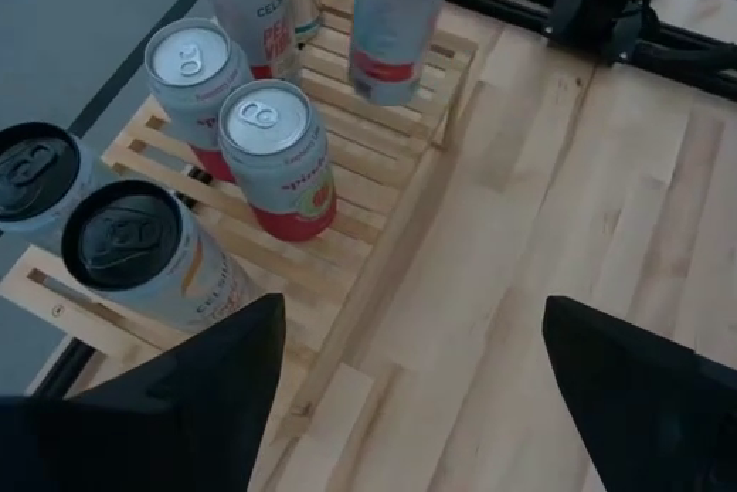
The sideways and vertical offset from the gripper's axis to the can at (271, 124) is 7.4 centimetres to the left and 2.8 centimetres up.
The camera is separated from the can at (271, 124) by 26.7 centimetres.
